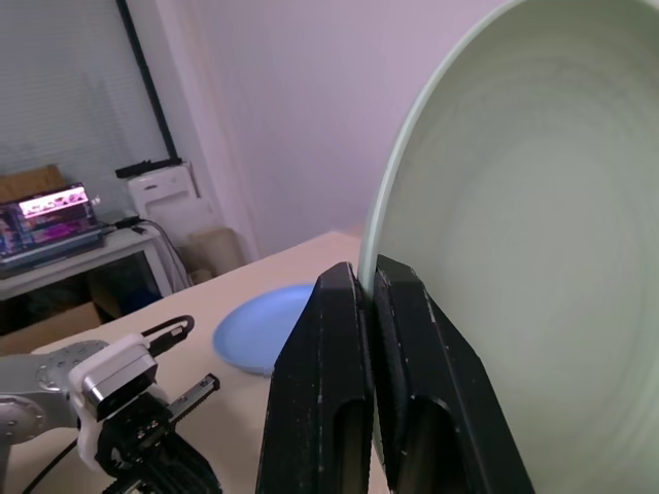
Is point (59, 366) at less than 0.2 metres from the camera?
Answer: no
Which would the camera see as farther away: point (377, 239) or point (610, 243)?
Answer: point (610, 243)
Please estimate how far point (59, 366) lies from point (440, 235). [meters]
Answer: ~0.34 metres
